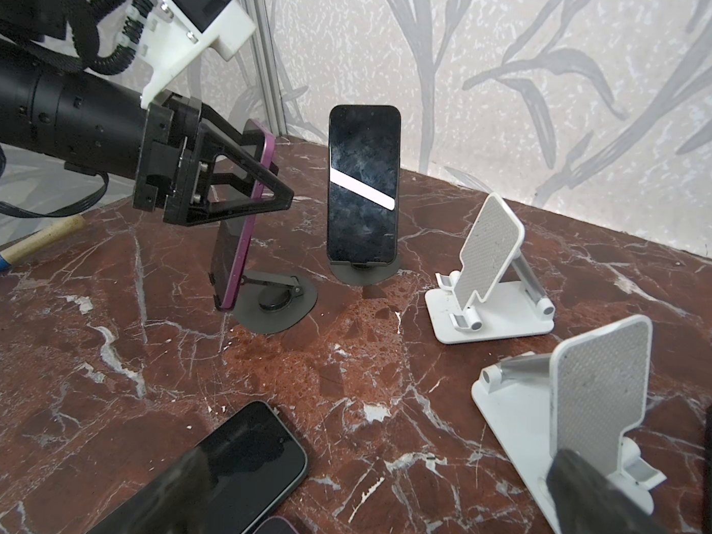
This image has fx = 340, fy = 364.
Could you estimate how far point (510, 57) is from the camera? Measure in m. 0.449 m
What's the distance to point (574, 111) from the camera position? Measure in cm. 42.6 cm
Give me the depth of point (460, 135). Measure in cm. 54.4 cm
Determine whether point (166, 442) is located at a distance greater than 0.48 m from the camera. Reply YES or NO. NO
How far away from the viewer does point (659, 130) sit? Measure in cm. 37.7 cm
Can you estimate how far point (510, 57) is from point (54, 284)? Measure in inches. 24.5 in
